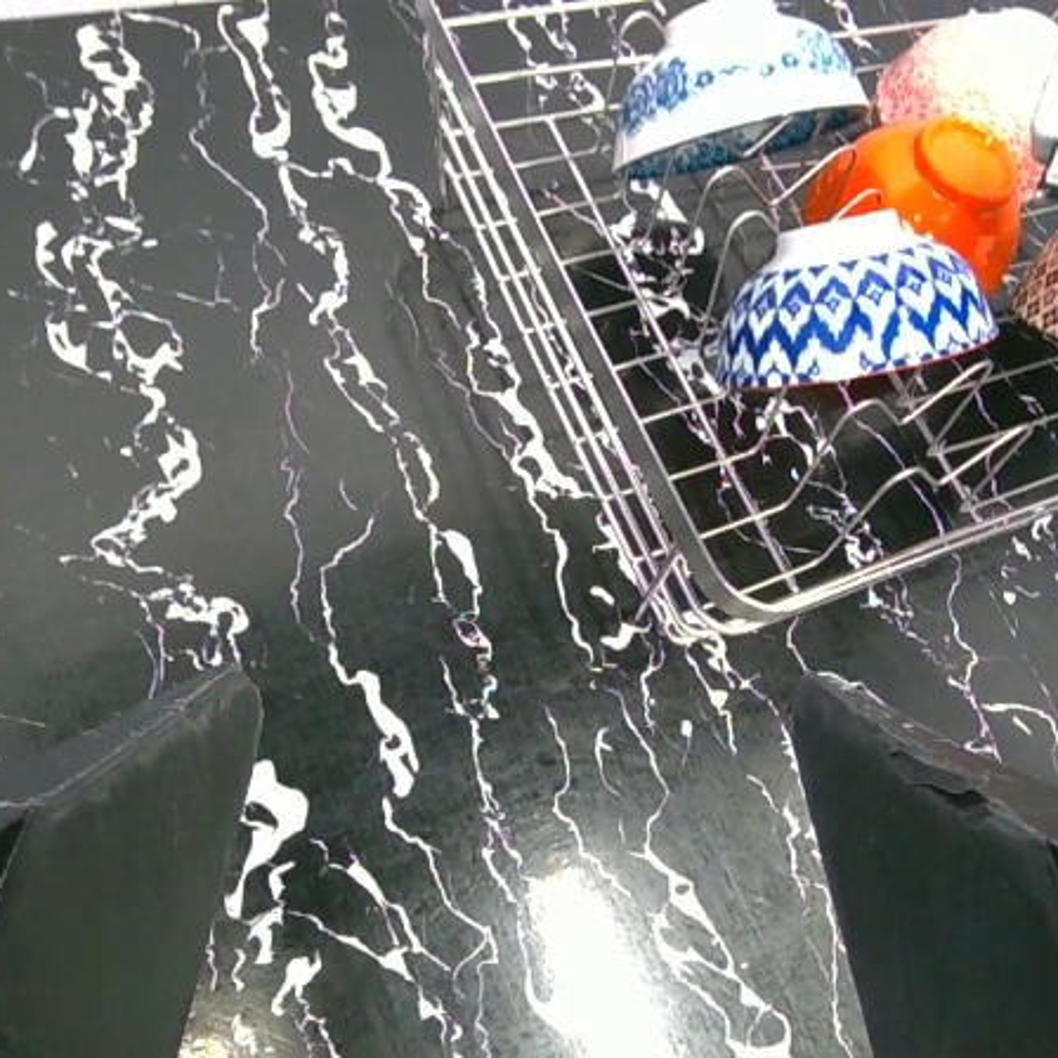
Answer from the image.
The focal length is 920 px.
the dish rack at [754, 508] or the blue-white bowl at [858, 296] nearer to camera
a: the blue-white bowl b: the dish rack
a
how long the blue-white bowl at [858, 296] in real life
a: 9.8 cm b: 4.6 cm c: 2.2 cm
a
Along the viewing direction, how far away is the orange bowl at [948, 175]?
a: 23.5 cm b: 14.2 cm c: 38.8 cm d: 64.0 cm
c
